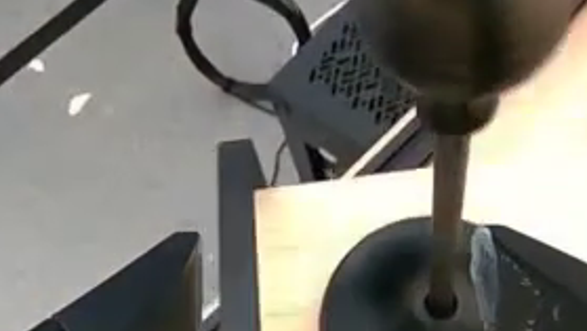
Q: Guess how far pixel x=356, y=315 is from the lens. In m, please. Digits only.
A: 0.199
Q: Pixel x=49, y=26 is how far from the camera in m? Digits only.
A: 1.665
Q: What distance separates pixel x=270, y=321 from the camera in m? Digits only.
A: 0.213
Q: Determine whether pixel x=120, y=218 or pixel x=133, y=22 is closer to the camera.
A: pixel x=120, y=218
Q: Let me know the depth of pixel x=497, y=291. In m, please. Digits only.
A: 0.098
Q: How far from the camera would you say pixel x=539, y=146 is in m? Digits only.
A: 0.386
Q: Distance between pixel x=270, y=321 and pixel x=133, y=22 please
In m, please. Digits only.
A: 1.512
